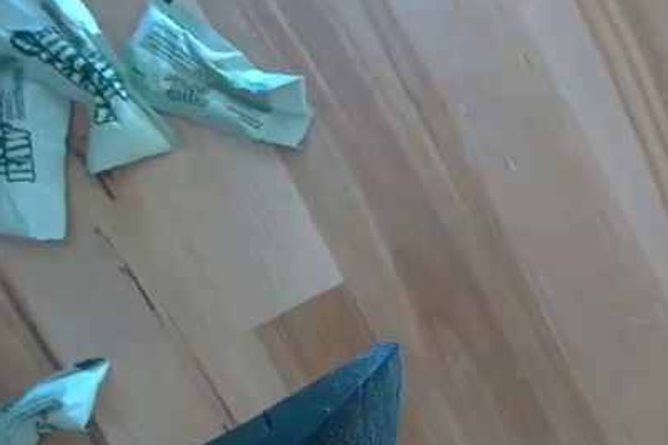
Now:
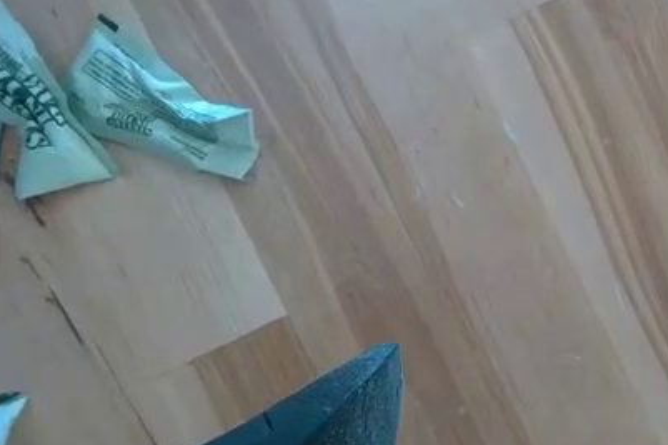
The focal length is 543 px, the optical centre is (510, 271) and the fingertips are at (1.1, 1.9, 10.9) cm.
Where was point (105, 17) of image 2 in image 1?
out of view
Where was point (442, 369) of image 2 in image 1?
[498, 334]
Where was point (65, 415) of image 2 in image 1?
[145, 380]
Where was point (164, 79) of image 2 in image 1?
[217, 49]
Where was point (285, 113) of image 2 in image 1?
[335, 79]
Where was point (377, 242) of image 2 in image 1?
[430, 208]
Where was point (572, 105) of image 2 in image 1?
[628, 58]
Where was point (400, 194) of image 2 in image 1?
[452, 158]
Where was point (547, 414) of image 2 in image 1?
[604, 378]
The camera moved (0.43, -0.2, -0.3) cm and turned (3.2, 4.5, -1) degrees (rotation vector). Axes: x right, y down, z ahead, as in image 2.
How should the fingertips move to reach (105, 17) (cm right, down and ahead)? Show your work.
Match in image 1: out of view, so can't triangulate
Depth by eye ≈ 16.0 cm
Right of the camera ≈ -12.1 cm
Down from the camera ≈ -7.6 cm
Offset = (right, down, depth) - fingertips = (-12.1, -7.6, 16.0) - (1.1, 1.9, 10.9) = (-13.2, -9.5, 5.1) cm
Between the fingers? no
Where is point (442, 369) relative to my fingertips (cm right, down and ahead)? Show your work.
Match in image 1: (498, 334)
Lens distortion: small
Corrected for the turn = (498, 334) rotated by (-3.2, -4.5, 1) degrees = (454, 365)
Disparity in x = 454 - 442 = 12 px
Pixels from centre = 454 - 510 = -56 px
Depth = (focal length × move right - pixels from centre × move ahead) / disparity = (543 × 0.43 - (-56) × (-0.3)) / 12 = (233.49 - 16.8) / 12 = 216.69 / 12 = 18.1 cm
Right of the camera = (x - centre x) × depth / focal length = (442 - 510) × 18.1 / 543 = -2.3 cm
Down from the camera = (y - centre y) × depth / focal length = (369 - 271) × 18.1 / 543 = 3.3 cm
Offset = (right, down, depth) - fingertips = (-2.3, 3.3, 18.1) - (1.1, 1.9, 10.9) = (-3.4, 1.4, 7.2) cm
Between the fingers? no
